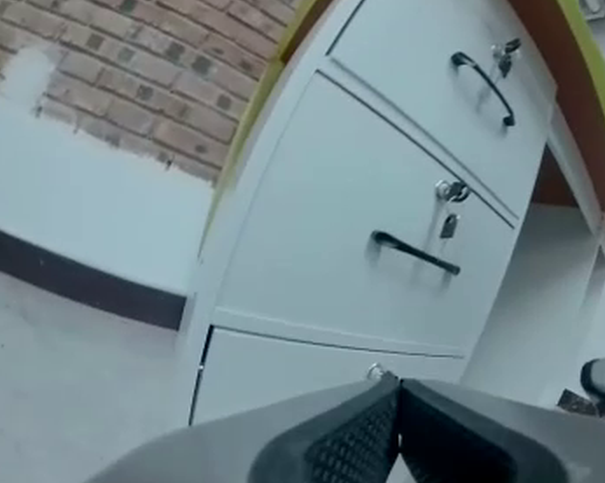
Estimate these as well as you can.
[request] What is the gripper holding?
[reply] Nothing that can be seen.
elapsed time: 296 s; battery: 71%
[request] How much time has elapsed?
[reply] 296 seconds have elapsed.
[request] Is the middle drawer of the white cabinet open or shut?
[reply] The middle drawer is shut.
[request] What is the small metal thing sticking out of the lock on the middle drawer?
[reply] It is a key, with another one hanging from it.
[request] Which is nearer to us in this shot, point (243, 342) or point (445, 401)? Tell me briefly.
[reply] Measured from the camera, the closer of point (243, 342) and point (445, 401) is point (445, 401).
